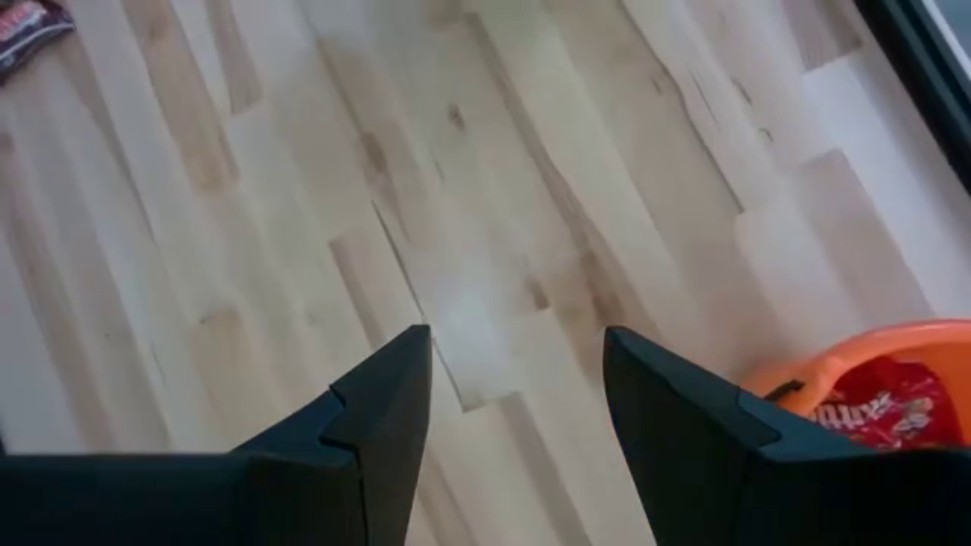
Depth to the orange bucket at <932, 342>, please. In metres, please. 0.193 metres
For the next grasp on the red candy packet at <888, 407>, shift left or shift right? right
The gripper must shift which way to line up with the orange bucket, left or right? right
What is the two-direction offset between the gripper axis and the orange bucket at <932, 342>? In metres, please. right 0.166 metres, down 0.039 metres
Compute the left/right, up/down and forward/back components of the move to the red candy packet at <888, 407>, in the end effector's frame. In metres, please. right 0.190 metres, down 0.093 metres, forward 0.108 metres
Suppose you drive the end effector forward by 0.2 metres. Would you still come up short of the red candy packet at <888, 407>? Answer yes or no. no
